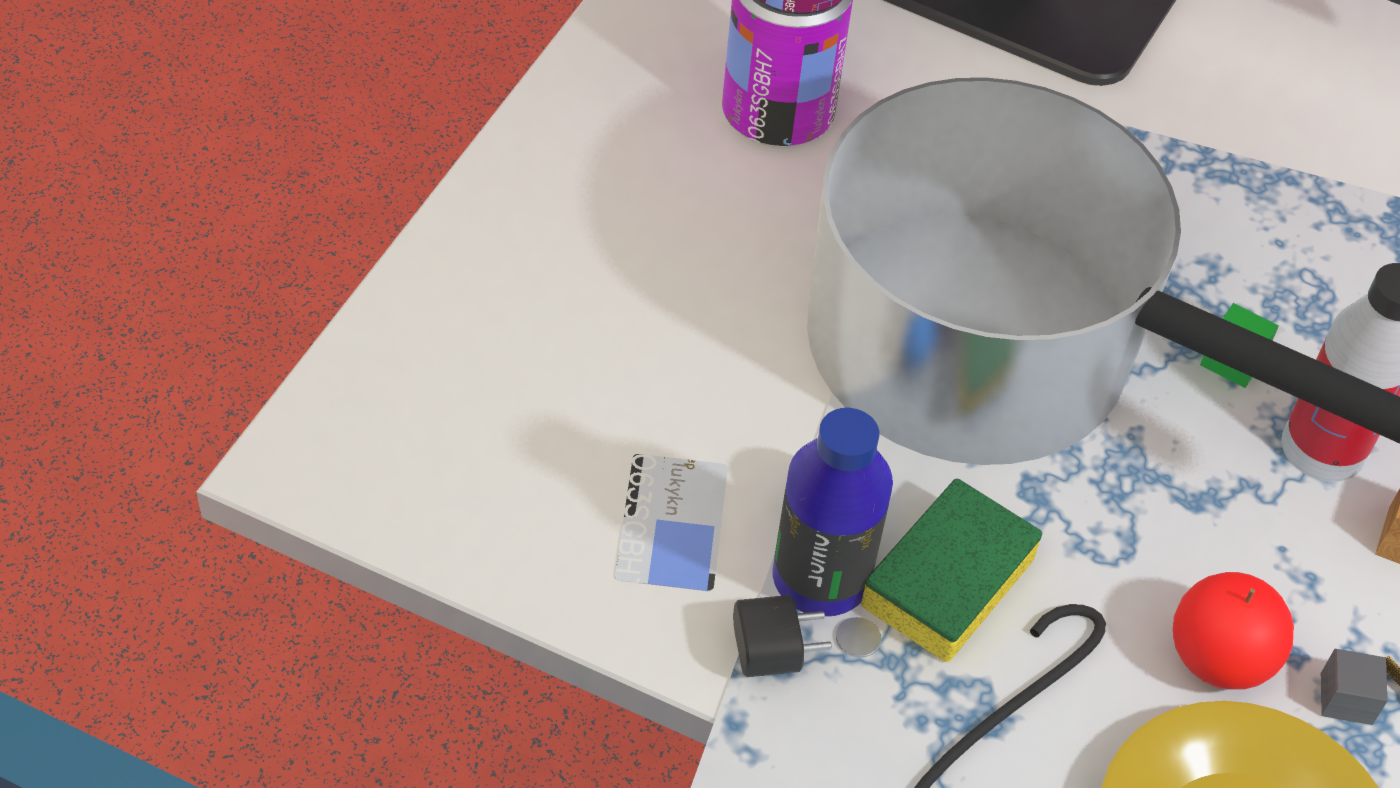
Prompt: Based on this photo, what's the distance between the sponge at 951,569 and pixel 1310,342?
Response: Approximately 0.306 m

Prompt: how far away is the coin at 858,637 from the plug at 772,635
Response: Approximately 0.056 m

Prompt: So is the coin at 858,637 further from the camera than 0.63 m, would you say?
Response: Yep

